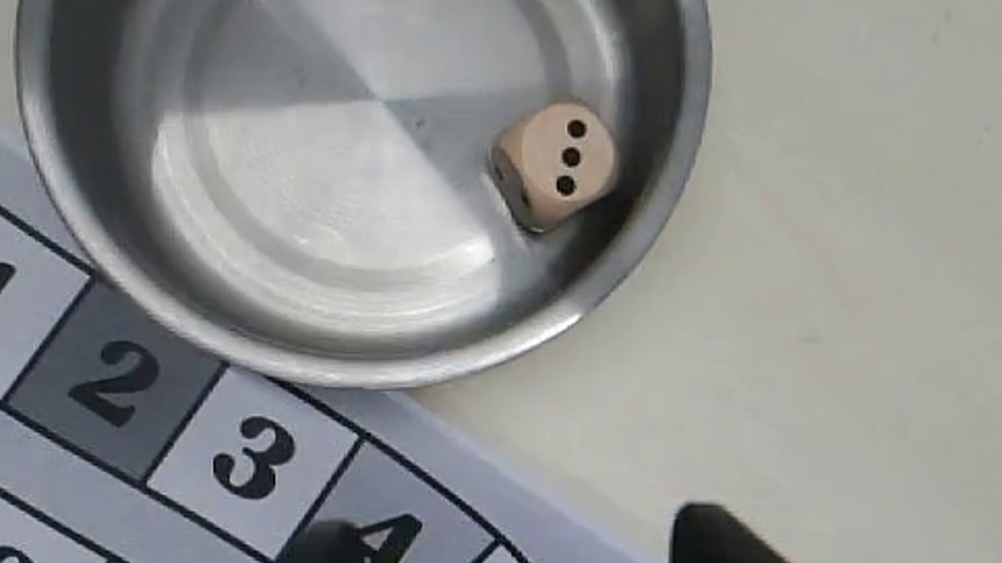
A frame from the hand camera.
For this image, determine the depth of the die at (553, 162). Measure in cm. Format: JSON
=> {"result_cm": 28}
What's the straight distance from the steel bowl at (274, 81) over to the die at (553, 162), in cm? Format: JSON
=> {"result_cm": 9}
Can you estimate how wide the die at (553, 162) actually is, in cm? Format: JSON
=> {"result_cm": 4}
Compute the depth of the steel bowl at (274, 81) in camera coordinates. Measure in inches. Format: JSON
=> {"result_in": 12}
